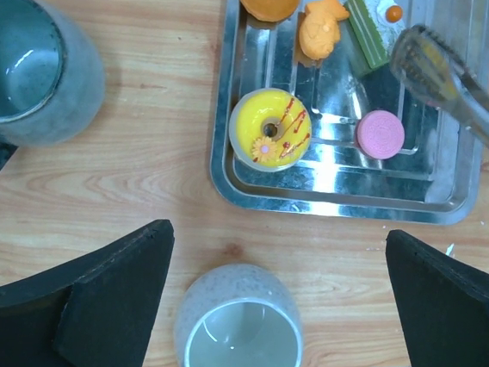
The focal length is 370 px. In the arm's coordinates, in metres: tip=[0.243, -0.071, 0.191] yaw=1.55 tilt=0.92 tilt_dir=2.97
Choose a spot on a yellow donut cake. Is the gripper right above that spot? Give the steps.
Yellow donut cake: at (269, 129)
Where the gripper would land: (238, 213)
Error right in the picture ~ 0.022 m
Error up in the picture ~ 0.070 m
Picture right, in the arm's axes = (cos(yaw), sin(yaw)) = (cos(1.55), sin(1.55)) = (0.021, 1.000)
Picture up, in the arm's axes = (-sin(yaw), cos(yaw)) = (-1.000, 0.021)
Move = error right * picture right + error up * picture up = 0.022 * (0.021, 1.000) + 0.070 * (-1.000, 0.021) = (-0.070, 0.023) m
Target = tip + move = (0.243, -0.071) + (-0.070, 0.023) = (0.173, -0.048) m
Length of the move = sqrt((-0.070)**2 + 0.023**2) = 0.074 m
Lined up (within 0.02 m)? 0.074 >= 0.02, so no
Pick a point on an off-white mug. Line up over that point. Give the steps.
Off-white mug: at (239, 342)
Where the gripper would land: (238, 213)
Error right in the picture ~ 0.003 m
Error up in the picture ~ -0.109 m
Picture right, in the arm's axes = (cos(yaw), sin(yaw)) = (cos(1.55), sin(1.55)) = (0.021, 1.000)
Picture up, in the arm's axes = (-sin(yaw), cos(yaw)) = (-1.000, 0.021)
Move = error right * picture right + error up * picture up = 0.003 * (0.021, 1.000) + (-0.109) * (-1.000, 0.021) = (0.109, 0.001) m
Target = tip + move = (0.243, -0.071) + (0.109, 0.001) = (0.352, -0.070) m
Length of the move = sqrt(0.109**2 + 0.001**2) = 0.109 m
Lined up to begin with (within 0.02 m)? 0.109 >= 0.02, so no
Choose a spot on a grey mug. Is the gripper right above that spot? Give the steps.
Grey mug: at (6, 65)
Where the gripper would land: (238, 213)
Error right in the picture ~ -0.180 m
Error up in the picture ~ 0.111 m
Picture right, in the arm's axes = (cos(yaw), sin(yaw)) = (cos(1.55), sin(1.55)) = (0.021, 1.000)
Picture up, in the arm's axes = (-sin(yaw), cos(yaw)) = (-1.000, 0.021)
Move = error right * picture right + error up * picture up = -0.180 * (0.021, 1.000) + 0.111 * (-1.000, 0.021) = (-0.115, -0.178) m
Target = tip + move = (0.243, -0.071) + (-0.115, -0.178) = (0.128, -0.249) m
Length of the move = sqrt((-0.115)**2 + (-0.178)**2) = 0.212 m
Lined up (within 0.02 m)? 0.212 >= 0.02, so no
